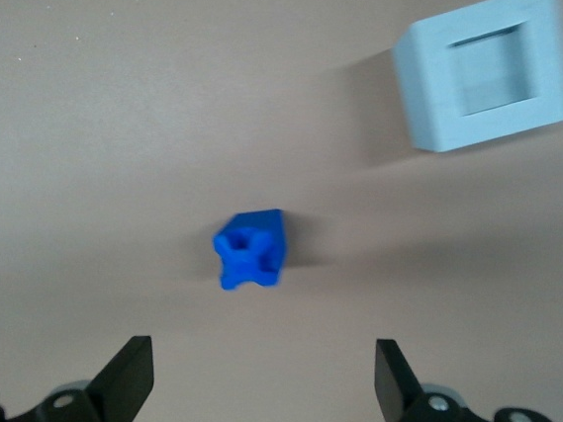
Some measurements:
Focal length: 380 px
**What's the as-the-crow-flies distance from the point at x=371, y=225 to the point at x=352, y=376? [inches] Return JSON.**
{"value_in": 6.3}

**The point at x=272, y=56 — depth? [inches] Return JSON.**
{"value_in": 13.3}

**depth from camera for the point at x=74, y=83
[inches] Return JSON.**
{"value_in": 14.3}

